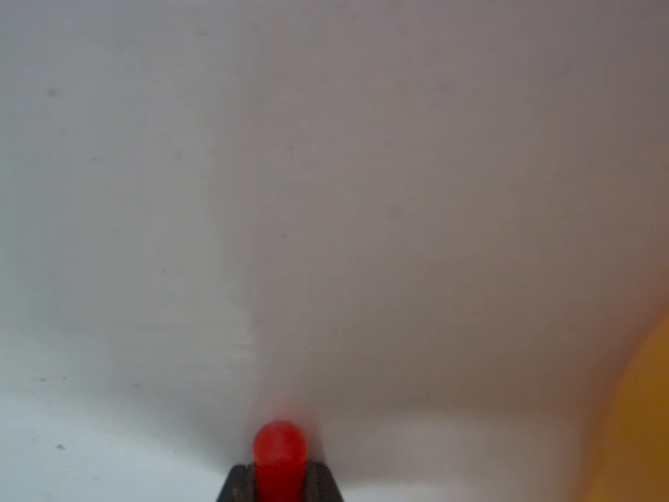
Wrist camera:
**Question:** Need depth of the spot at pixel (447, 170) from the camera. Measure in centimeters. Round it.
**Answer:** 7

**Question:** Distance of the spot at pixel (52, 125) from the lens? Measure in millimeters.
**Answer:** 65

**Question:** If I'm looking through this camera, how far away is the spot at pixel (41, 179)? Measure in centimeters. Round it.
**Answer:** 7

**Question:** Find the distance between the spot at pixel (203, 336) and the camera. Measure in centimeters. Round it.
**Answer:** 8

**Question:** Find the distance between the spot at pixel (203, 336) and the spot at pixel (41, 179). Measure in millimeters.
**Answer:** 42

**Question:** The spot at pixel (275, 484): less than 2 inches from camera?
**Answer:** No

